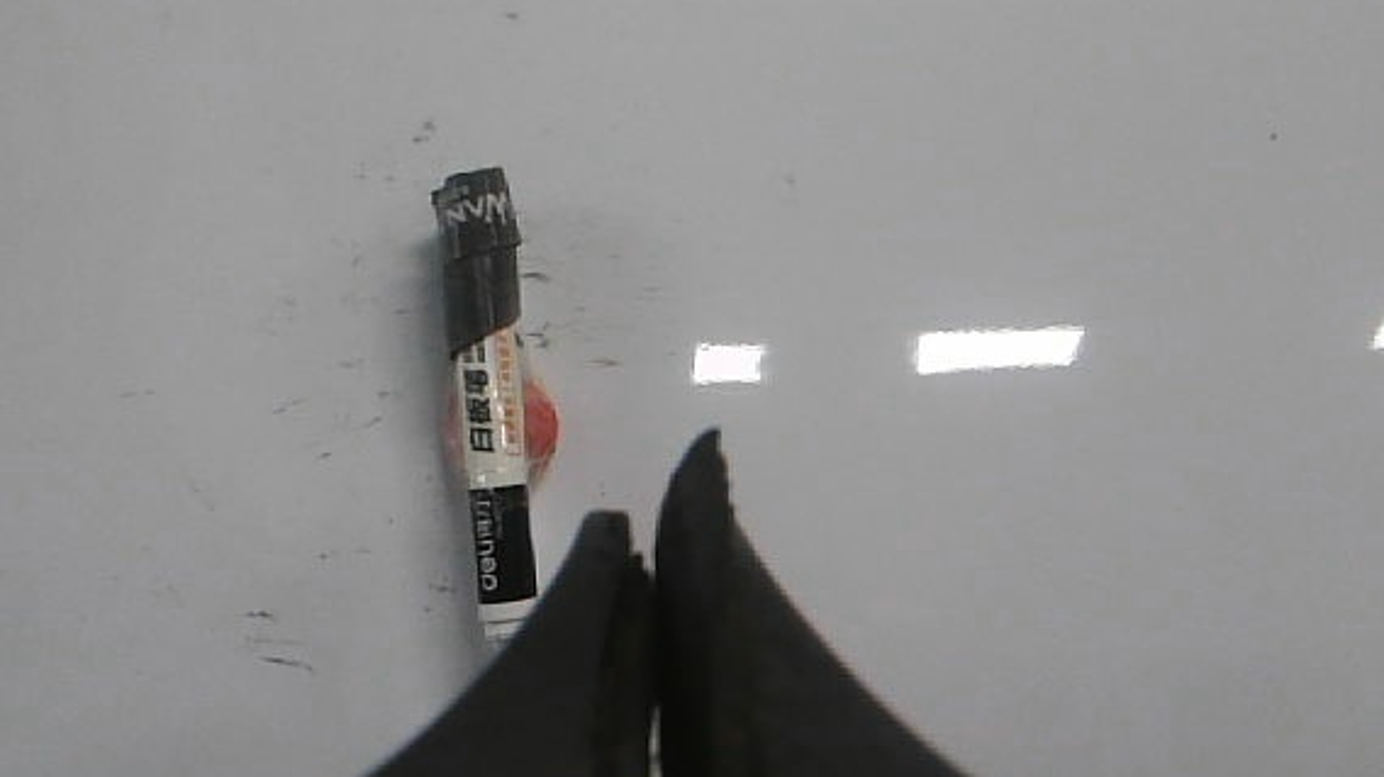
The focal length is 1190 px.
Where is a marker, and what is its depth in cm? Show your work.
Location: (476, 215)
Opposite edges: (458, 412), (525, 405)
Size in the image = √((525 - 458)² + (412 - 405)²) = 67 px
Physical size ≈ 1.7 cm
Depth = focal length · physical size / size in the image = 1190 · 1.7 / 67 = 30.2 cm
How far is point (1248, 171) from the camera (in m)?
0.340
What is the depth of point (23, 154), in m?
0.325
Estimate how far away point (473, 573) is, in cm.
32.0
